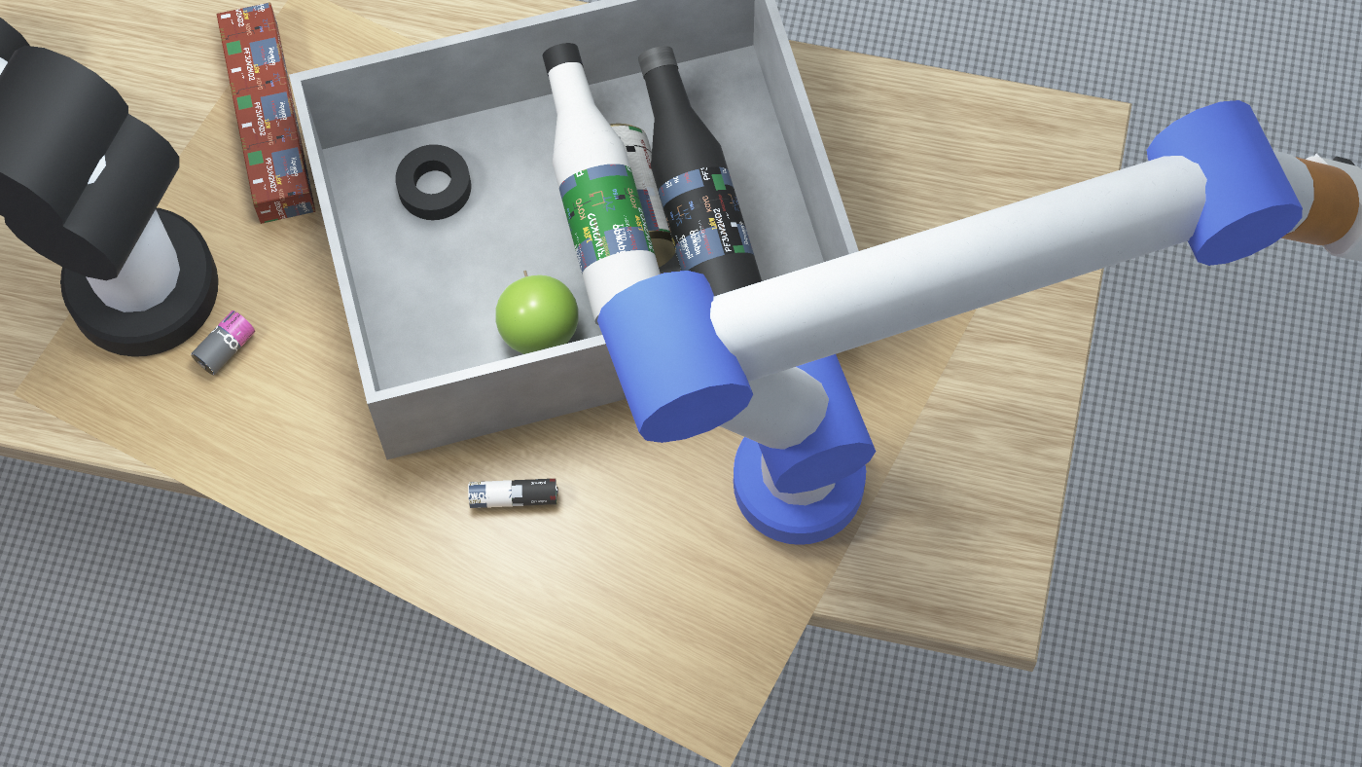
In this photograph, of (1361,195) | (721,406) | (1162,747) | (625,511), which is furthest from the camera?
(1162,747)

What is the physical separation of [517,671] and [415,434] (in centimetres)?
74.6

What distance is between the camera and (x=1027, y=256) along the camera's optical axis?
162.8 centimetres

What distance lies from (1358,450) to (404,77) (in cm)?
126.5

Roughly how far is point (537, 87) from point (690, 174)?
204mm

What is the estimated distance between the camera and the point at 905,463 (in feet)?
6.341

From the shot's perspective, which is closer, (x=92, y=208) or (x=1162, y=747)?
(x=92, y=208)

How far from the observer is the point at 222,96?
6.798 feet

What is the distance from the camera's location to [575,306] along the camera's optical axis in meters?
1.938

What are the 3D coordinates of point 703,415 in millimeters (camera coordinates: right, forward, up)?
(15, 1596, -21)

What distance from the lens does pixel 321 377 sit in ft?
6.458

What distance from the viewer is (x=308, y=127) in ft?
6.307

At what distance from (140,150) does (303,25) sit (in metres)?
0.330

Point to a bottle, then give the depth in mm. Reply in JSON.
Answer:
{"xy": [695, 183], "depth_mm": 1916}

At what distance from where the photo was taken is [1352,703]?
8.453 feet

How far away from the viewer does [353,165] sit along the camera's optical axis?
2.041 metres

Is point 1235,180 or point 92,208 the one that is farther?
point 92,208

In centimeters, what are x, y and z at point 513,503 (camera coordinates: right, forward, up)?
(-13.4, 190.9, -9.6)
